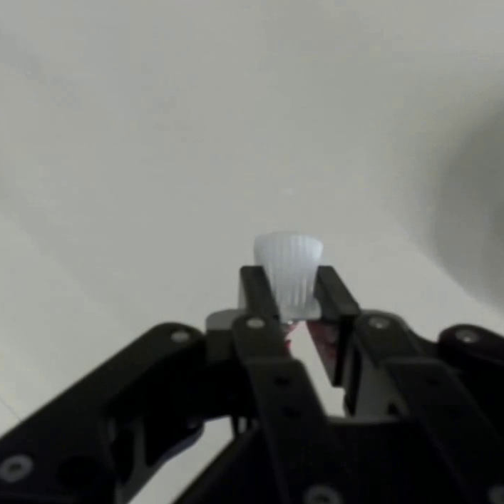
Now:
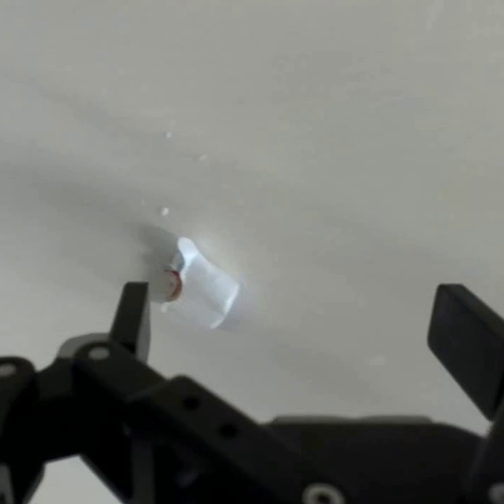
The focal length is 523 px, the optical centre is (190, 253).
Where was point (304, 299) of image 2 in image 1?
[264, 136]
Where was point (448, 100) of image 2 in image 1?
[374, 16]
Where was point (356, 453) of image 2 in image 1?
on the gripper
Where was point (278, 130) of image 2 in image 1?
[280, 15]
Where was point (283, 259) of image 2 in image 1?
[259, 104]
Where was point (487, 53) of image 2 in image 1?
out of view
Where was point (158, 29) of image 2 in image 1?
out of view
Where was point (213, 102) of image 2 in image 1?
out of view
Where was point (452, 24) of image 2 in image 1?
out of view
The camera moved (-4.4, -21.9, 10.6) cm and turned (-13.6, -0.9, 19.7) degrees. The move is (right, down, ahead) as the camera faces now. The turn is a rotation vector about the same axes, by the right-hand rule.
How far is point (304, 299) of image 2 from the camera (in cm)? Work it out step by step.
Match in image 1: (264, 136)
Lens distortion: small
With the camera's turn undone = (264, 136) rotated by (13.6, 0.9, -19.7) degrees = (209, -25)
Shift in y = -25 - 299 = -324 px
Pixels from centre = -25 - 253 = -278 px
Depth = (focal length * move down - pixels from centre * move ahead) / shift = (523 * (-21.9) - (-278) * 10.6) / (-324) = (-11453.7 - (-2946.8)) / (-324) = -8506.9 / (-324) = 26.3 cm
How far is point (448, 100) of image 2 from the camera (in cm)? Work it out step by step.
Match in image 1: (374, 16)
Lens distortion: small
With the camera's turn undone = (374, 16) rotated by (13.6, 0.9, -19.7) degrees = (285, -218)
Shift in y = -218 - 100 = -318 px
Pixels from centre = -218 - 253 = -471 px
Depth = (focal length * move down - pixels from centre * move ahead) / shift = (523 * (-21.9) - (-471) * 10.6) / (-318) = (-11453.7 - (-4992.6)) / (-318) = -6461.1 / (-318) = 20.3 cm
